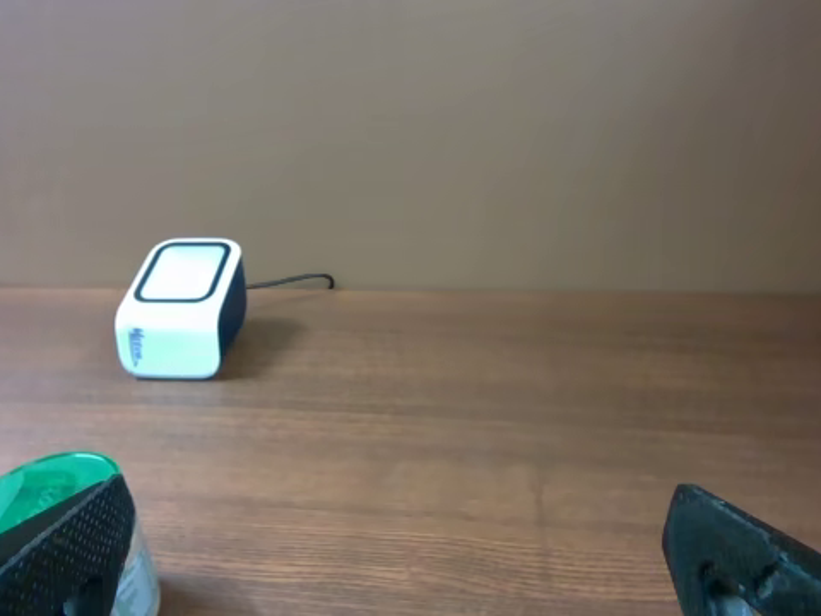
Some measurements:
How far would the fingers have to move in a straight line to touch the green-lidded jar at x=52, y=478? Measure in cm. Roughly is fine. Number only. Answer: 23
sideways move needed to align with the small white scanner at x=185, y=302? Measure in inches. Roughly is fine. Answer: left 7
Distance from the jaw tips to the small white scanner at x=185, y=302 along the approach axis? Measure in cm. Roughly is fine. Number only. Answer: 36
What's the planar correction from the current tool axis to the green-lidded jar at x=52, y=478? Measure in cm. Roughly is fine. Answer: left 16 and down 10
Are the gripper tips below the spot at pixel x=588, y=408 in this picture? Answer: yes
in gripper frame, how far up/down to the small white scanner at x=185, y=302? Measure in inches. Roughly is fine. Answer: down 5
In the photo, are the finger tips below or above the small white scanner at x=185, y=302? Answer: below
